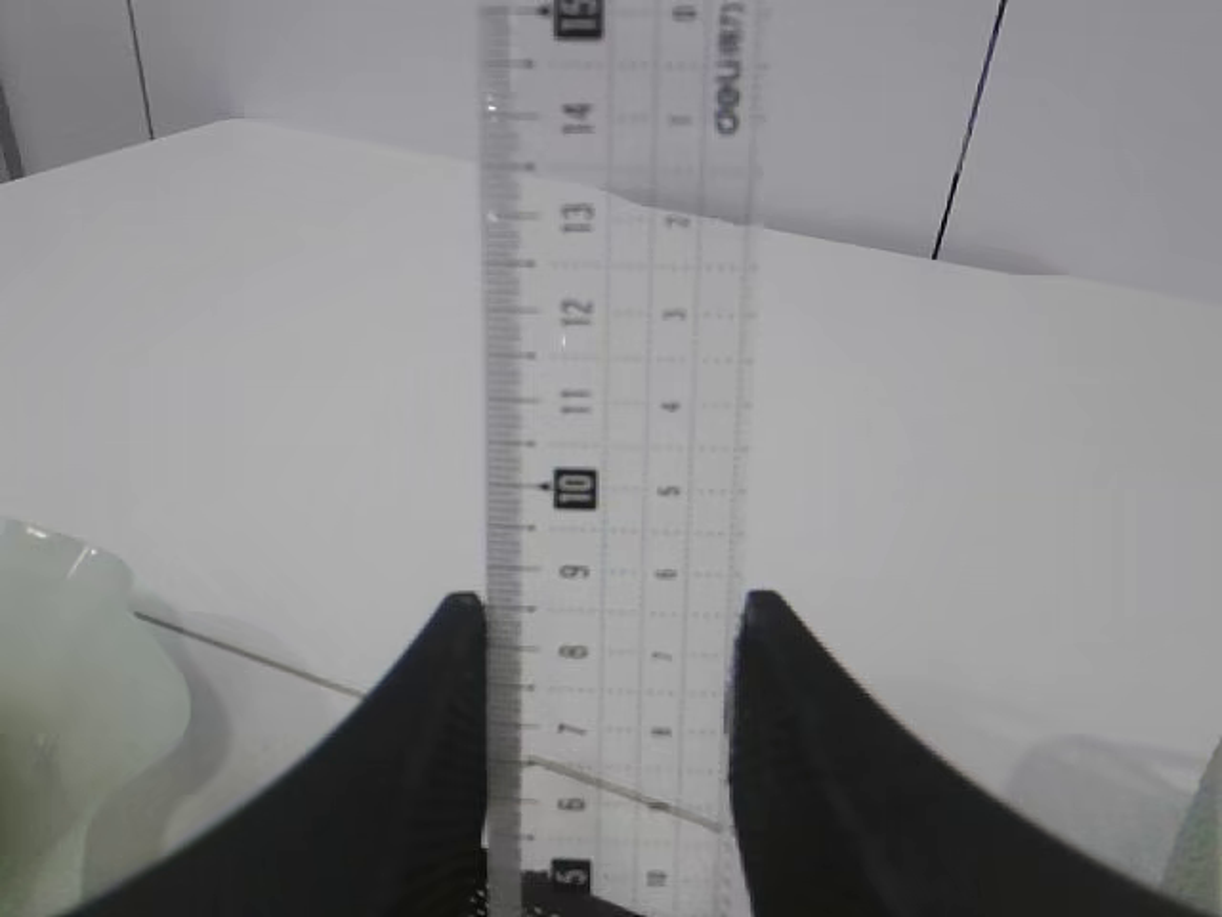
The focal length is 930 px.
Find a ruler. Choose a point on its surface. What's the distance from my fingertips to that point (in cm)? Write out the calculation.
Where the fingertips would meet: at (605, 618), depth ≈ 12.1 cm
Ruler: at (625, 100), depth ≈ 10.2 cm
Ahead = object depth - fingertip depth = 10.2 - 12.1 = -1.9 cm
Right of the fingertips ≈ 0.2 cm
Down from the fingertips ≈ -6.0 cm
Distance = √(ahead² + right² + down²) = √((-1.9)² + 0.2² + (-6.0)²) = 6.3 cm
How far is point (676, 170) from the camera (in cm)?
10.3
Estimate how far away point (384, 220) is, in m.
0.740
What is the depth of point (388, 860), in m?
0.067
